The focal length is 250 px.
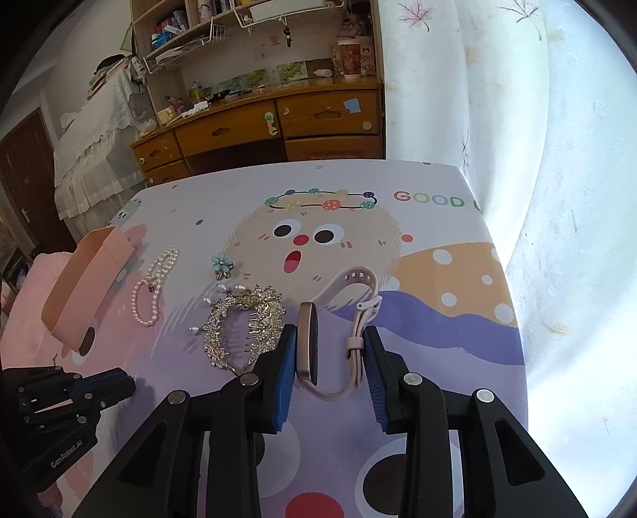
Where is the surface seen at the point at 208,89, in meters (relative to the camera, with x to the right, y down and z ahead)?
(-0.727, -1.112, 1.024)

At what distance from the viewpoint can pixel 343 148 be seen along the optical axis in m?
0.767

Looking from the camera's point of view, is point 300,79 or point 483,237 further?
point 300,79

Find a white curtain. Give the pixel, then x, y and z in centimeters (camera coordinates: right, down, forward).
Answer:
(517, 159), at (15.1, -9.2, 13.6)

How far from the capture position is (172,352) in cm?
16.7

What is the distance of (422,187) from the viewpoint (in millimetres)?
269

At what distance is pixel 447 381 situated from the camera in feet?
0.430

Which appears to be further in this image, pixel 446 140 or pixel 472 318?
pixel 446 140

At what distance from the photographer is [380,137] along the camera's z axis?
2.333 ft

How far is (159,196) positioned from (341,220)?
15.10 inches

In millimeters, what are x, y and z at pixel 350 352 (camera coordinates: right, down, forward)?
(10, 38, 115)

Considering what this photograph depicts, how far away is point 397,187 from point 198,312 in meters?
0.253

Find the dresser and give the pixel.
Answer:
(223, 24)

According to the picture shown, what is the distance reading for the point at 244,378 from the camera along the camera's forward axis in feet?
0.233

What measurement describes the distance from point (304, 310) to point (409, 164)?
0.936ft

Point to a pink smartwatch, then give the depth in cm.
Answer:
[308,342], 11.0 cm

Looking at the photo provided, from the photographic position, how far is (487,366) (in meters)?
0.131

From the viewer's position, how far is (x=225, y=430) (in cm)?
4.8

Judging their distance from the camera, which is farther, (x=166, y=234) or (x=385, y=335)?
(x=166, y=234)

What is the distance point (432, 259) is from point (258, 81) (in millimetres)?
1413
